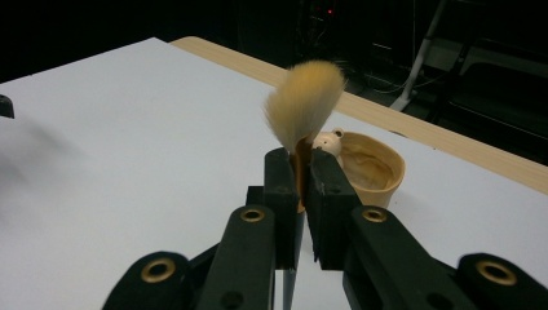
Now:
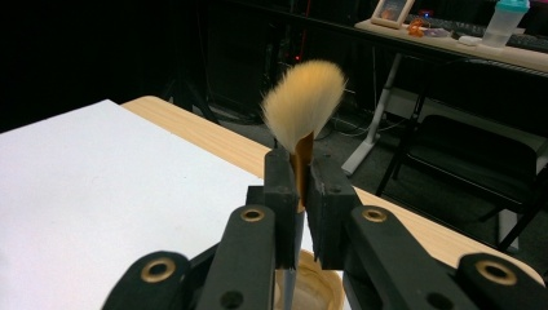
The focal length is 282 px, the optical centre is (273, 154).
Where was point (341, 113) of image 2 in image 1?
[375, 70]
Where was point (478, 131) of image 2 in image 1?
[532, 78]
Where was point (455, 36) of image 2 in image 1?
out of view
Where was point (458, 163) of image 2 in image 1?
[506, 109]
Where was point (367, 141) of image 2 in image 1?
[403, 97]
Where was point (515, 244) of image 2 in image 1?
out of view
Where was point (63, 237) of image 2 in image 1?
[137, 142]
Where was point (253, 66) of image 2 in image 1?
[285, 19]
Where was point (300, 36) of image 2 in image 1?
out of view
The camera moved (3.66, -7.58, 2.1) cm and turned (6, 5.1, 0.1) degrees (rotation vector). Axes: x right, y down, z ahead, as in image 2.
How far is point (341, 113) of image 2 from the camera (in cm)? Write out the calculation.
Match in image 1: (375, 70)
Lens distortion: small
Without the rotation = (375, 70) rotated by (-6, -5.1, -0.1) degrees = (345, 103)
Disparity in y = 103 - 113 = -10 px
Pixels from centre = 103 - 154 = -51 px
Depth = (focal length * move down - pixels from centre * move ahead) / disparity = (282 * (-7.58) - (-51) * 2.1) / (-10) = (-2137.56 - (-107.1)) / (-10) = -2030.46 / (-10) = 203.0 cm
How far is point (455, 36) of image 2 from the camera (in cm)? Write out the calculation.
Match in image 1: out of view, so can't triangulate
Depth by eye ~ 101.0 cm
